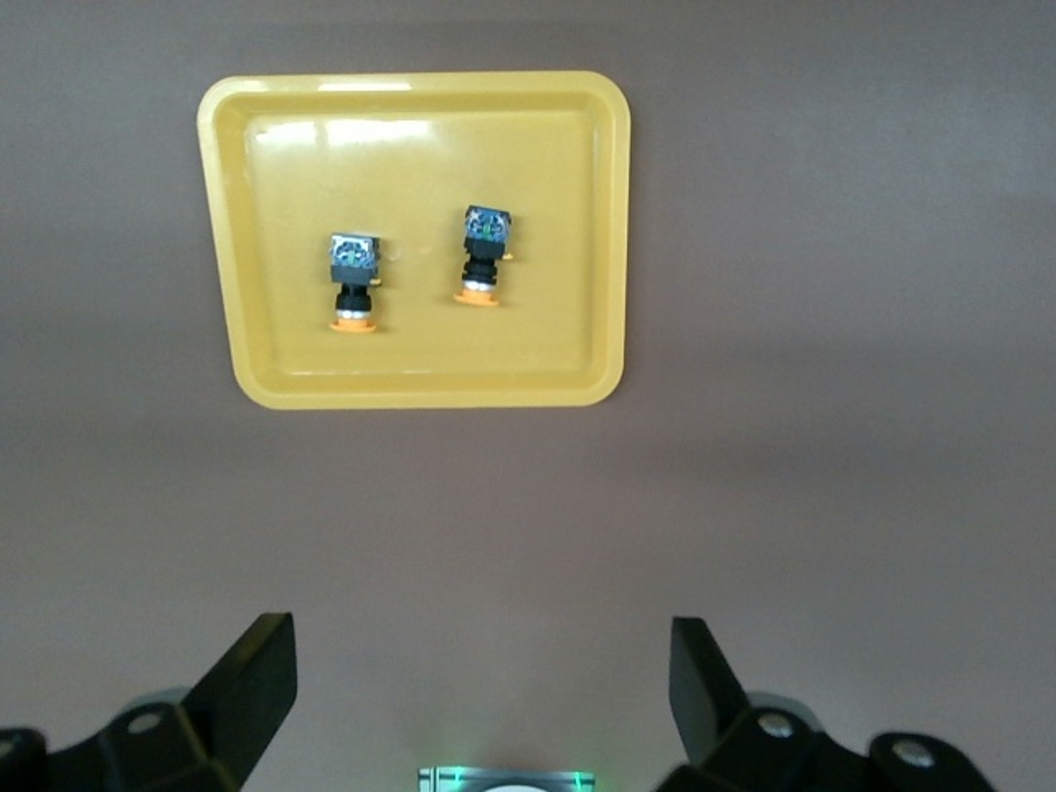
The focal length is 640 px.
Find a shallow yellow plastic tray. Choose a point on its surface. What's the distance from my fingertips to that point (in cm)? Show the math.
Where the fingertips would meet: pixel (490, 631), depth ≈ 16.4 cm
Shallow yellow plastic tray: pixel (380, 155), depth ≈ 52.1 cm
Ahead = object depth - fingertip depth = 52.1 - 16.4 = 35.7 cm
Right of the fingertips ≈ -11.4 cm
Down from the fingertips ≈ -25.9 cm
Straight-line distance = sqrt(ahead^2 + right^2 + down^2) = sqrt(35.7^2 + (-11.4)^2 + (-25.9)^2) = 45.6 cm
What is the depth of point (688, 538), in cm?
62.1
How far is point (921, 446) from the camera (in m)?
0.592
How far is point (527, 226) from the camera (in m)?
0.538
